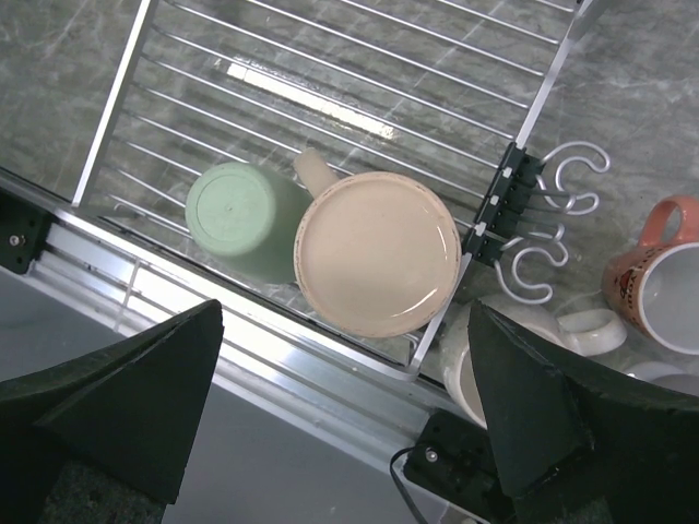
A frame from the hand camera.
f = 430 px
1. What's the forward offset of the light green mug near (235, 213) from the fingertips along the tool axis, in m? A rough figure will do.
approximately 0.09 meters
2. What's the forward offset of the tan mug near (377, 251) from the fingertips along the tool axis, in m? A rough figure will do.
approximately 0.04 meters
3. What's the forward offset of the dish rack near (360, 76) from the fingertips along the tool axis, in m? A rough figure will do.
approximately 0.27 meters
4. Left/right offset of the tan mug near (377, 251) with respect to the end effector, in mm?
13 millimeters to the right
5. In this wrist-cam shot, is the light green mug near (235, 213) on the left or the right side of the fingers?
left
